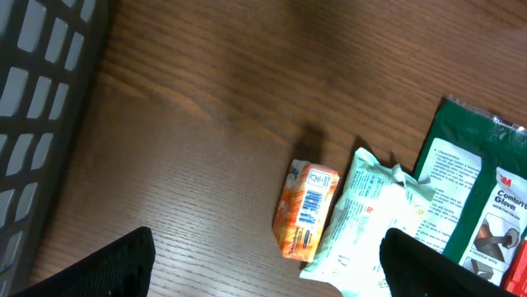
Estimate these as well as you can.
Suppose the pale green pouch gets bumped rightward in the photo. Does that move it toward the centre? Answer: no
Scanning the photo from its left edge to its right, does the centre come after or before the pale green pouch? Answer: before
